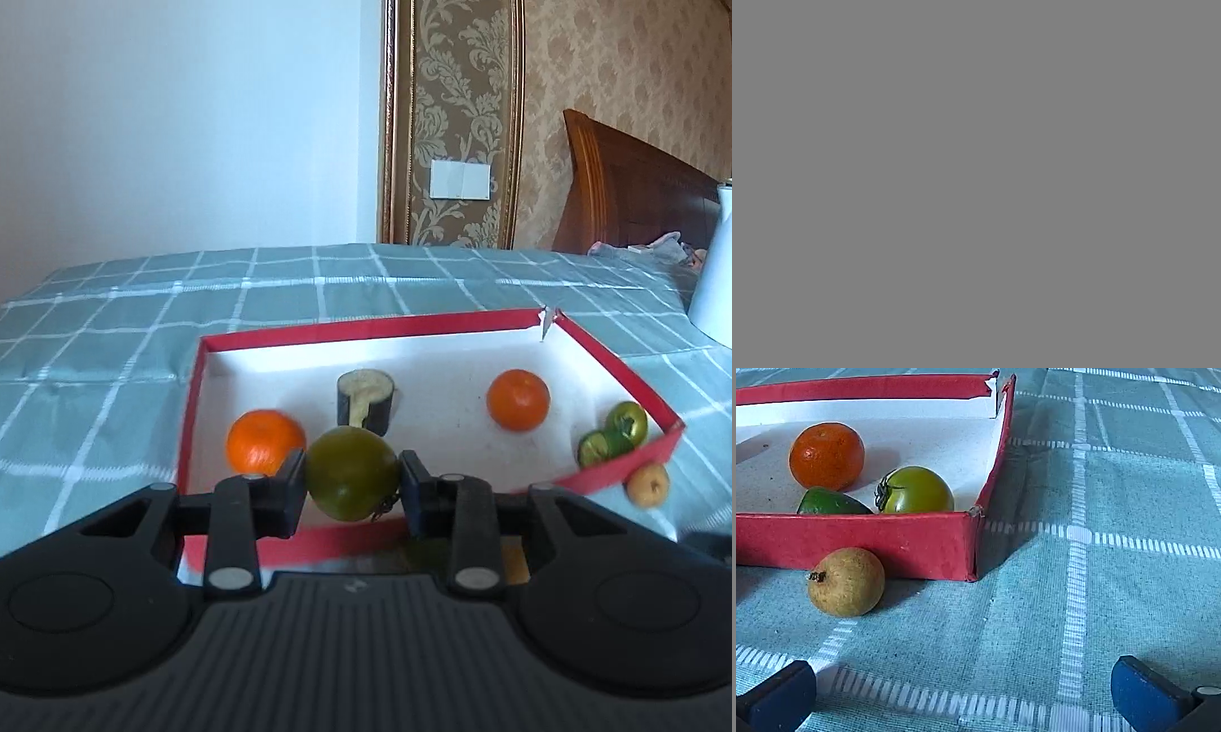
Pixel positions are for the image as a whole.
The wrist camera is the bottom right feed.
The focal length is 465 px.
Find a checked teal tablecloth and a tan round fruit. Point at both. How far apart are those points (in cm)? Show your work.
Checked teal tablecloth: at (1156, 526), depth ~ 23.0 cm
Tan round fruit: at (847, 582), depth ~ 17.0 cm
Difference across the image ~ 14.7 cm
Depth difference = 23.0 - 17.0 = 6.0 cm
Straight-line distance = sqrt(difference across the image**2 + depth difference**2) = sqrt(14.7**2 + 6.0**2) = 15.9 cm
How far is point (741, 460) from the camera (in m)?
0.301
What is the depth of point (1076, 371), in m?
0.454
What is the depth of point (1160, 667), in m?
0.157
